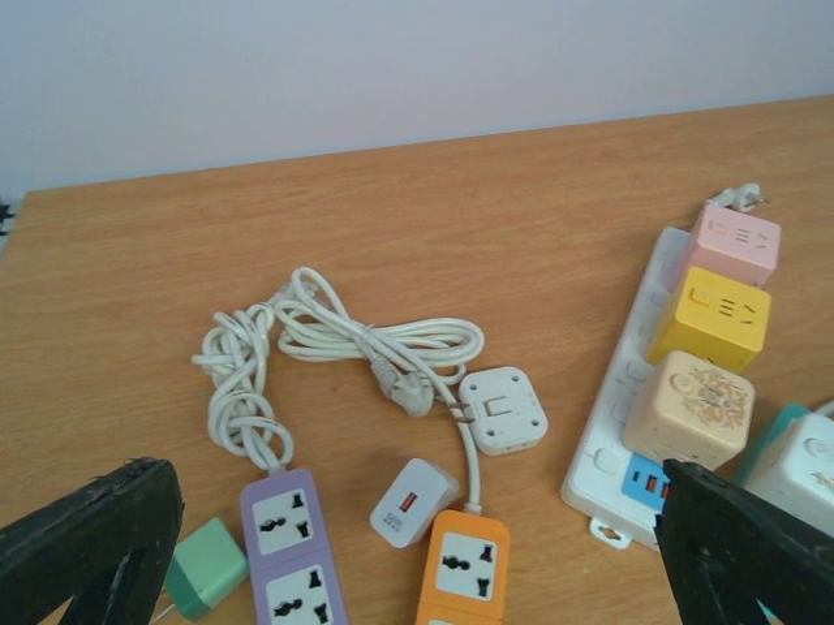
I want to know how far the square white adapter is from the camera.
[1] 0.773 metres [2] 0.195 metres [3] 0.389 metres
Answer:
3
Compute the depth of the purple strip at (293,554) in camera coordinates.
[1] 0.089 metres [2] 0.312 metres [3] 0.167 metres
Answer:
2
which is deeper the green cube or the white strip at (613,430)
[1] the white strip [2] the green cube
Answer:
1
